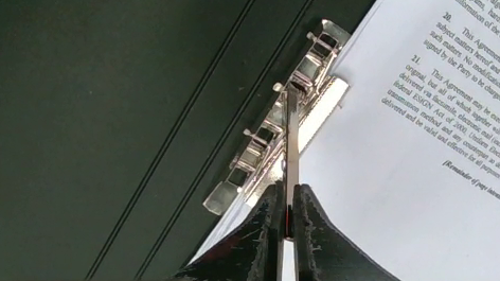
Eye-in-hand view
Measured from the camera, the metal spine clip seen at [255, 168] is 20.6 cm away.
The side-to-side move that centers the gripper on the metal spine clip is 1.6 cm to the left.
